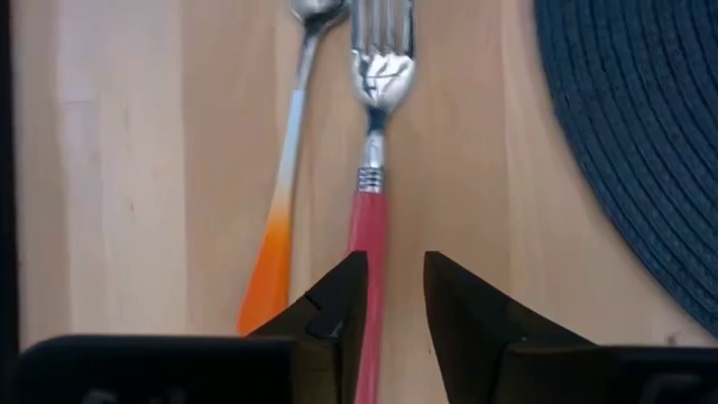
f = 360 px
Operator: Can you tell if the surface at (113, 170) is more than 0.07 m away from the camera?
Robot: yes
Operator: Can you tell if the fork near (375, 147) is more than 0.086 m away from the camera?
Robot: yes
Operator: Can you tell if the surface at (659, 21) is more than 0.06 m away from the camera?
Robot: yes
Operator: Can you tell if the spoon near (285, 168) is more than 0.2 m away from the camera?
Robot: no
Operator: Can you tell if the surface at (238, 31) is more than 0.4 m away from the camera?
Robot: no
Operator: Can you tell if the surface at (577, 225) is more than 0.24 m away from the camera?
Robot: no
